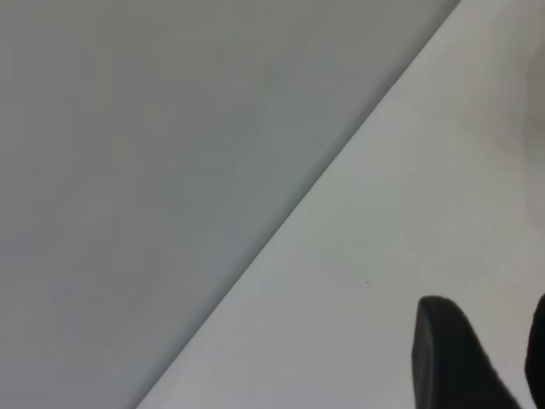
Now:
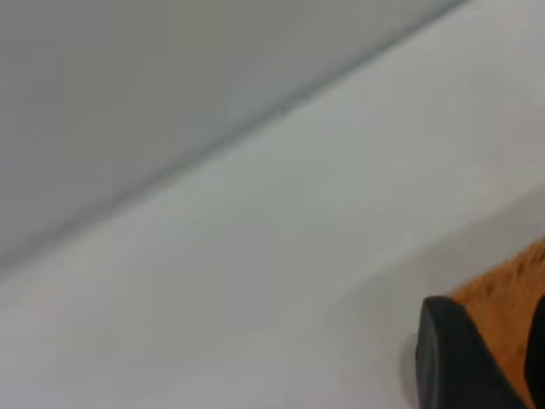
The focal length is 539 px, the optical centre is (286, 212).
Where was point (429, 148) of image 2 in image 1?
[438, 189]
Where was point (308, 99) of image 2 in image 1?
[321, 177]
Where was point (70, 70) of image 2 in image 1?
[113, 234]
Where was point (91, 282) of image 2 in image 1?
[185, 400]
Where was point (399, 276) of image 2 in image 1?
hidden
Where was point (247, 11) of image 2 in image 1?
[240, 133]
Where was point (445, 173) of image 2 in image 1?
[459, 207]
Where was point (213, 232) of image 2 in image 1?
[273, 325]
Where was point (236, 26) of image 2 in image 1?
[234, 148]
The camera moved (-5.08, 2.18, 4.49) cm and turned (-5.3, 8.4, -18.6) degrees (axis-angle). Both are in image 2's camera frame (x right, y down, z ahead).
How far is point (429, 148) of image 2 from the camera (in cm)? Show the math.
In image 1: (438, 189)
Lens distortion: small
Without the rotation = (438, 189) rotated by (5.3, -8.4, 18.6) degrees = (365, 177)
Parallax in x = 365 - 429 = -64 px
Pixels from centre = 365 - 286 = 79 px
Depth = (focal length * move right - pixels from centre * move ahead) / parallax = (539 * (-5.08) - 79 * 4.49) / (-64) = (-2738.12 - 354.71) / (-64) = -3092.83 / (-64) = 48.3 cm
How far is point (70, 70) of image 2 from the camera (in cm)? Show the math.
In image 1: (113, 234)
Lens distortion: small
Without the rotation = (113, 234) rotated by (5.3, -8.4, 18.6) degrees = (31, 111)
Parallax in y = 111 - 70 = 41 px
Pixels from centre = 111 - 212 = -101 px
Depth = (focal length * move down - pixels from centre * move ahead) / parallax = (539 * 2.18 - (-101) * 4.49) / 41 = (1175.02 - (-453.49)) / 41 = 1628.51 / 41 = 39.7 cm
